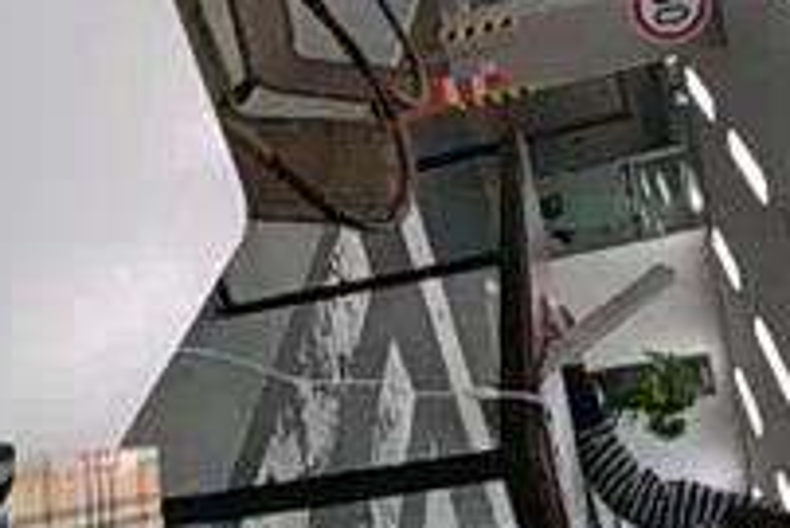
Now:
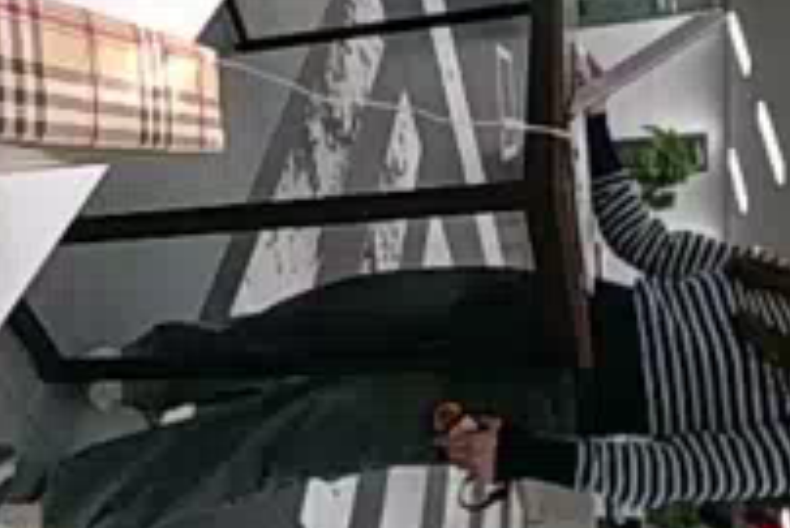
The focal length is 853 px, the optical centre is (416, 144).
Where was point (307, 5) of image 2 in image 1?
[290, 269]
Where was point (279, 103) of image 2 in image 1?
[266, 365]
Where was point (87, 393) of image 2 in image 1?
out of view
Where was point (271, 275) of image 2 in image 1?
out of view
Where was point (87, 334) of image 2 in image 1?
out of view
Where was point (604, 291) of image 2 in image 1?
out of view
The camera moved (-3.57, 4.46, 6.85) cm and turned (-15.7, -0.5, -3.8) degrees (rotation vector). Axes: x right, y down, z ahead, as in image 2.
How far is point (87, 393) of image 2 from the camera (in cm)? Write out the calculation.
Match in image 1: out of view, so can't triangulate
Depth: about 158.9 cm
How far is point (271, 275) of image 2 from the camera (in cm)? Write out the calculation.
Match in image 1: out of view, so can't triangulate
Depth: about 243.4 cm
